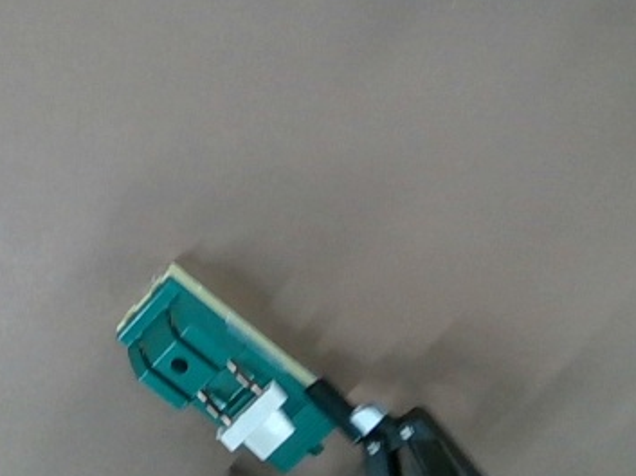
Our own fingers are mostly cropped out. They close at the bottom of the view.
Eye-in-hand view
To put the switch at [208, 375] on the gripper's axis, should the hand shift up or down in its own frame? down
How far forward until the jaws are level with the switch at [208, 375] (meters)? roughly 0.170 m
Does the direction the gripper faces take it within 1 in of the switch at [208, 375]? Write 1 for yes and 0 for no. 0
